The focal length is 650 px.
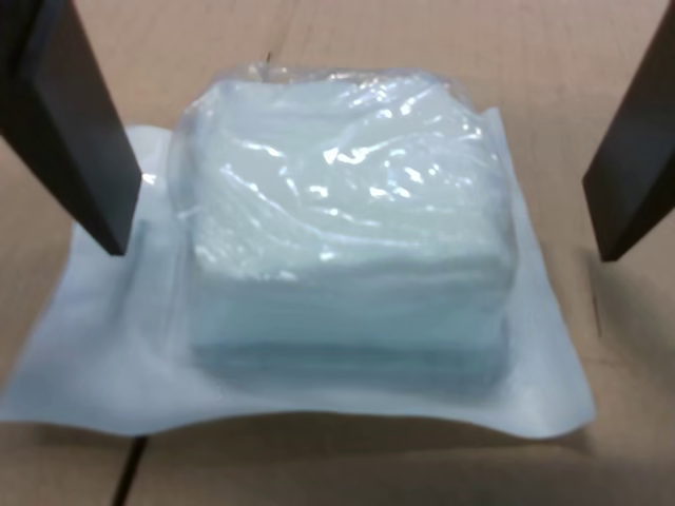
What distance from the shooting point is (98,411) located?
0.10 metres

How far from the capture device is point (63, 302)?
0.364ft

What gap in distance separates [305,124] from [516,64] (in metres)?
0.09

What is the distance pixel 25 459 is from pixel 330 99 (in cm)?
7.3

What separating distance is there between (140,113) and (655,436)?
0.12 m

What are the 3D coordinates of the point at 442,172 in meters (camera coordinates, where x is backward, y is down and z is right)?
(-0.101, -0.012, 0.016)

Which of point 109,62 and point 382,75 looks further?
point 109,62

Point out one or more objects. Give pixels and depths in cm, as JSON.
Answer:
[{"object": "cotton packet", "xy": [344, 227], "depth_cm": 9.4}]

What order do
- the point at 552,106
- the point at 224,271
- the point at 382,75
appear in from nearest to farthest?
1. the point at 224,271
2. the point at 382,75
3. the point at 552,106

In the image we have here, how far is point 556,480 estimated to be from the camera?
9.5 centimetres

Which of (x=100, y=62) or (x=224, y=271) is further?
(x=100, y=62)

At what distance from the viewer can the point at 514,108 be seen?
15.8cm

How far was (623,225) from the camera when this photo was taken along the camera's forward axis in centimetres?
10.6

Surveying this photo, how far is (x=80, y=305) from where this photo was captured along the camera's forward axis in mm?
110

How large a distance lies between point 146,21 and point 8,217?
0.259 feet

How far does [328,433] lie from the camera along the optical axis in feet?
0.33

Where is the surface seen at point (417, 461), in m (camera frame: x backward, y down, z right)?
(-0.097, 0.031, 0.011)

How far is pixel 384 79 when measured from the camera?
11.5 cm
